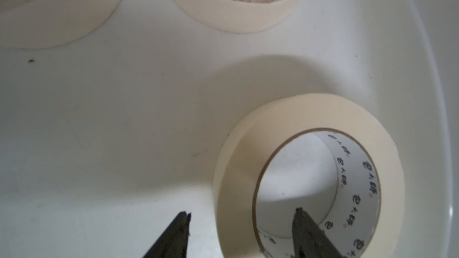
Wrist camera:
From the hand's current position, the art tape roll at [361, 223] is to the right.
